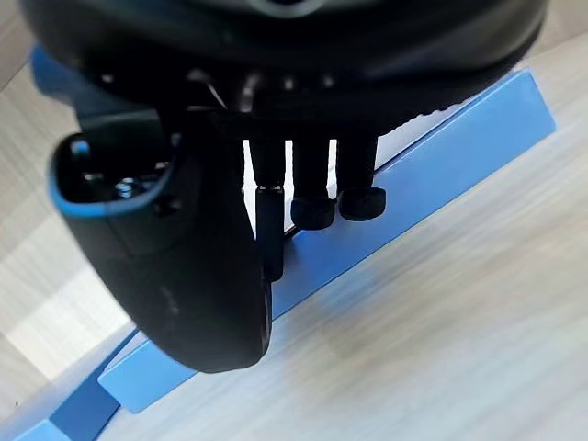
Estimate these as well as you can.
Is the surface at 448,294 nearer to the camera than the surface at 446,365, or the other way round?
The surface at 446,365.
At what distance from the camera does the surface at 430,256 appear?
5.2 inches.
Compare the depth of the surface at 90,277 and the surface at 575,374; which is closer to the camera?
The surface at 575,374.
what's the real distance the surface at 525,372 to the surface at 575,374
0.4 inches.
Quick one: the surface at 525,372 nearer the lens than the surface at 51,134?
Yes.
